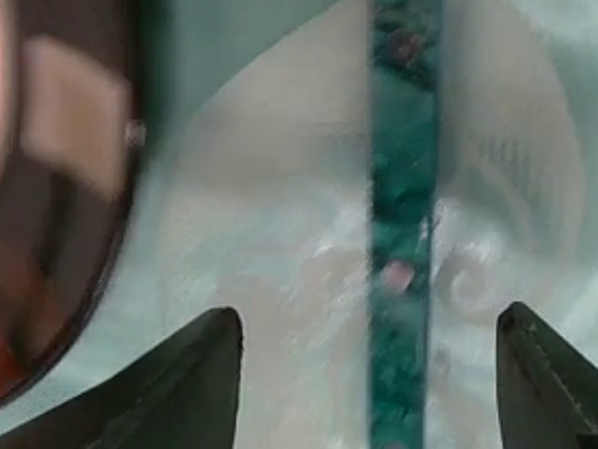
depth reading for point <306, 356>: 188 millimetres.
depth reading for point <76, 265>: 175 millimetres.
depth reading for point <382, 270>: 171 millimetres.
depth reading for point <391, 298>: 173 millimetres.
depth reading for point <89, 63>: 155 millimetres.
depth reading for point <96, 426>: 95 millimetres.
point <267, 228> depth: 177 millimetres.
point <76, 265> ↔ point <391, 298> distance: 63 millimetres.
